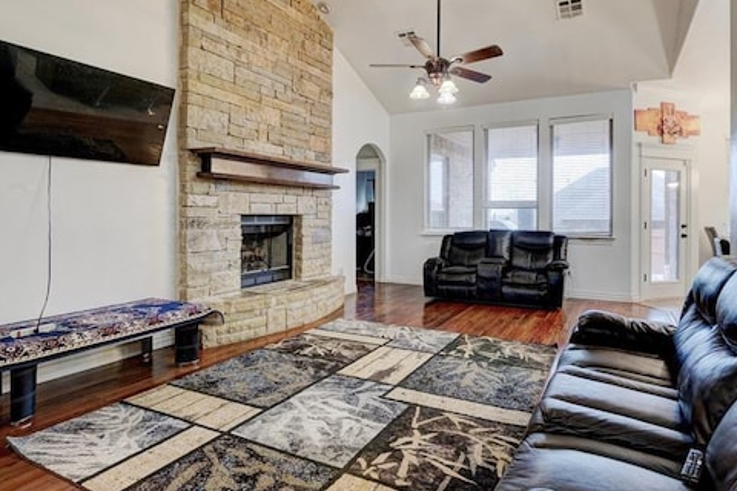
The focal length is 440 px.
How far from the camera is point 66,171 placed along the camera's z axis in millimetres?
3294

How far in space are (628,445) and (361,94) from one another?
19.5ft

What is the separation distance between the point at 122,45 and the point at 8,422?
8.77ft

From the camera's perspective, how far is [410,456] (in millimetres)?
2121

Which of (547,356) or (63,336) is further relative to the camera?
(547,356)

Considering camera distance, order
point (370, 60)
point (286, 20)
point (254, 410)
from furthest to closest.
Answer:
point (370, 60), point (286, 20), point (254, 410)

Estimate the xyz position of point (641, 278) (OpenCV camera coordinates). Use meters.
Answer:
(3.61, 0.44, 5.46)

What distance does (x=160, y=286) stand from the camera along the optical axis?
3979mm

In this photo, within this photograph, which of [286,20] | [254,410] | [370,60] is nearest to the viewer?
[254,410]

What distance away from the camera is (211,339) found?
12.8 ft

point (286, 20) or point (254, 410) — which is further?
point (286, 20)

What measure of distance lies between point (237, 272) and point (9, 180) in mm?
1859

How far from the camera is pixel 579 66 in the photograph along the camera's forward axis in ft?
16.8

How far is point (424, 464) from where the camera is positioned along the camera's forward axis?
80.7 inches

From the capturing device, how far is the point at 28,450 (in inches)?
93.5

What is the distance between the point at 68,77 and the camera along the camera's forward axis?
3.09m

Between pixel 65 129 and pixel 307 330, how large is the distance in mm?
2494

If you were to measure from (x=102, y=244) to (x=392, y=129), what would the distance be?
4750 millimetres

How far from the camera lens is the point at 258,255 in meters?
5.07

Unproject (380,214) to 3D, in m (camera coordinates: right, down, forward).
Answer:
(0.22, -0.53, 7.24)

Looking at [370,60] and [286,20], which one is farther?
[370,60]

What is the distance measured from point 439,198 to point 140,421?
5202 millimetres

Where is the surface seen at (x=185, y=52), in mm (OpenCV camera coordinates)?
(-1575, -1687, 3910)
